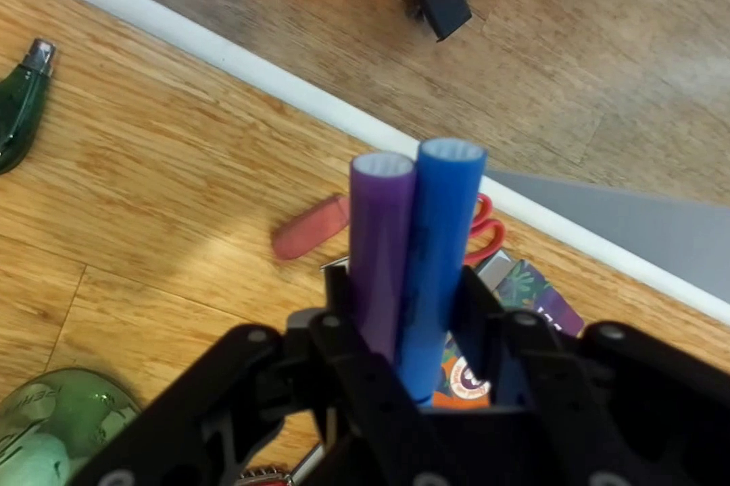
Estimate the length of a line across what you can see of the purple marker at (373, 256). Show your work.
True size ≈ 1.6 cm
Edges: (349, 254), (405, 259)
Apparent size = √((405 - 349)² + (259 - 254)²) = 56 px
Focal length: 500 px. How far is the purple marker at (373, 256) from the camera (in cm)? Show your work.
Depth = focal length · true size / apparent size = 500 · 1.6 / 56 = 14.3 cm
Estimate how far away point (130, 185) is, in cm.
29.2
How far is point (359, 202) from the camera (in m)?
0.136
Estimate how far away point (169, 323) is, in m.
0.316
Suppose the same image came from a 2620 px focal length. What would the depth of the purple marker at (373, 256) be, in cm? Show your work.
Depth = focal length · true size / apparent size = 2620 · 1.6 / 56 = 74.9 cm
